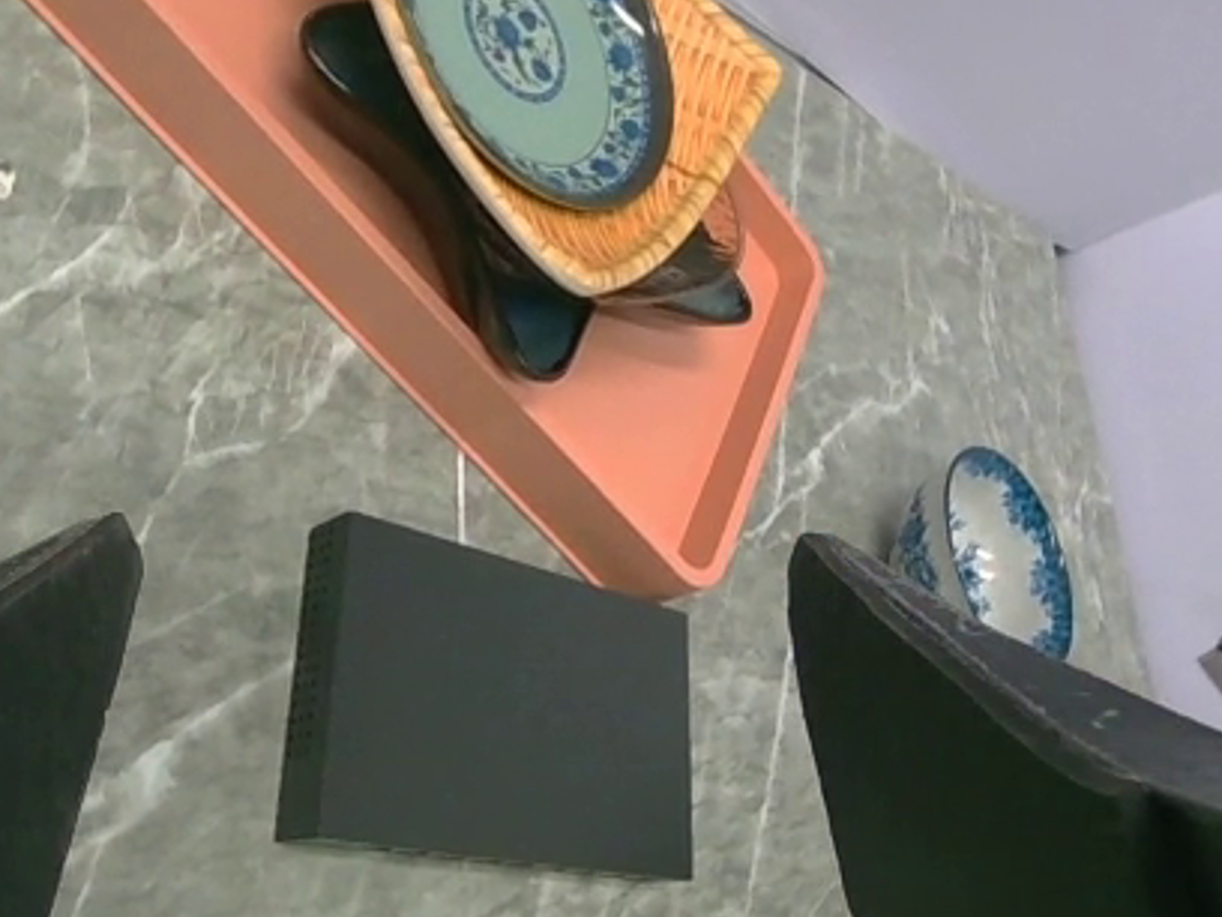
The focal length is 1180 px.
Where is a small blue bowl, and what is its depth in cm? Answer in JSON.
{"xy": [980, 546], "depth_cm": 63.8}
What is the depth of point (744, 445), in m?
0.513
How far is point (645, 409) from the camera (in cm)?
50.2
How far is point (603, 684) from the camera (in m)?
0.422
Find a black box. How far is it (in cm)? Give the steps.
Position in the image: (489, 705)
Opposite edges: (483, 857), (512, 565)
Size in pixels = √((512 - 483)² + (857 - 565)²) = 293 px
Real size ≈ 9.6 cm
Depth = focal length · real size / size in pixels = 1180 · 9.6 / 293 = 38.7 cm
